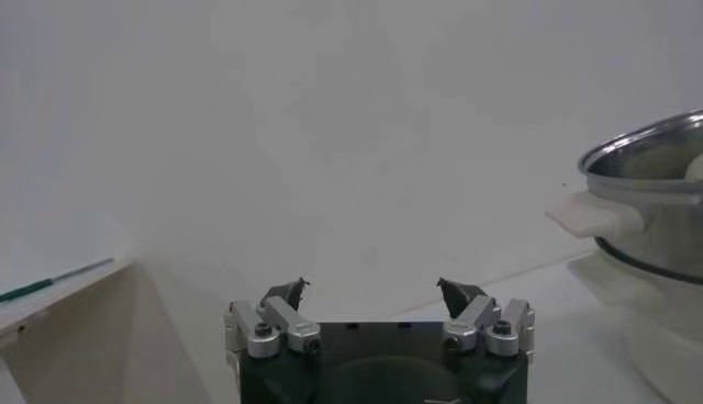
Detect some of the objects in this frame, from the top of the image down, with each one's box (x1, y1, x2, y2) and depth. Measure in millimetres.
1. silver metal pot: [547, 110, 703, 284]; 272 mm
2. green screwdriver: [0, 258, 114, 302]; 597 mm

